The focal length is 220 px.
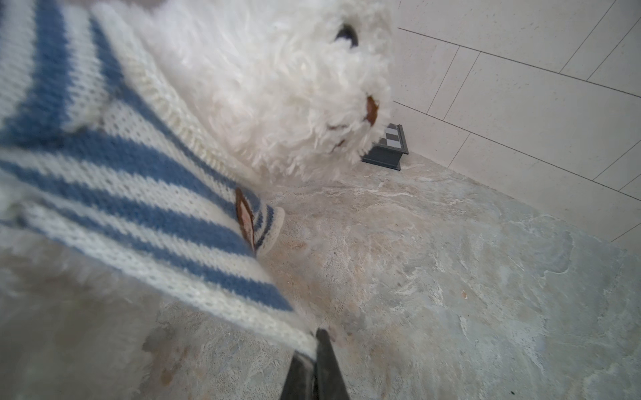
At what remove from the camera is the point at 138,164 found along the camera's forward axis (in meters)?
0.07

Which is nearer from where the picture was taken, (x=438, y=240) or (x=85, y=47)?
(x=85, y=47)

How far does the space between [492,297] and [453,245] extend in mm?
81

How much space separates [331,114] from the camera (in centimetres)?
9.8

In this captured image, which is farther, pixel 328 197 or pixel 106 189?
pixel 328 197

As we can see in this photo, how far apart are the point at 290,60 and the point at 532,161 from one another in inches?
22.64

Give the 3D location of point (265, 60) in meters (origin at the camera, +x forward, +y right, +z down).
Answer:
(0.089, -0.017, -0.057)

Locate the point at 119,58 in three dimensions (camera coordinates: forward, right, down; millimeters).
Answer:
(70, -59, -46)

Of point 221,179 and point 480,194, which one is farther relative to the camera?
point 480,194

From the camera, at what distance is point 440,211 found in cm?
40.2

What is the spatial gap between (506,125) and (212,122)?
568mm

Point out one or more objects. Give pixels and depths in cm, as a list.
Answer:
- shirt (121, 194): 6.5 cm

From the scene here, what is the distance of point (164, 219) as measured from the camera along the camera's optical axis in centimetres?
6.8

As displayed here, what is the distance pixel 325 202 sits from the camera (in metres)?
0.37

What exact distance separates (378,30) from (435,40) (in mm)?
482

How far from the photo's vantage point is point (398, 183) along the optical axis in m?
0.44

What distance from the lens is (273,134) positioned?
0.322ft

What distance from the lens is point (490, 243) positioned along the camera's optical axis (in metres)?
0.37
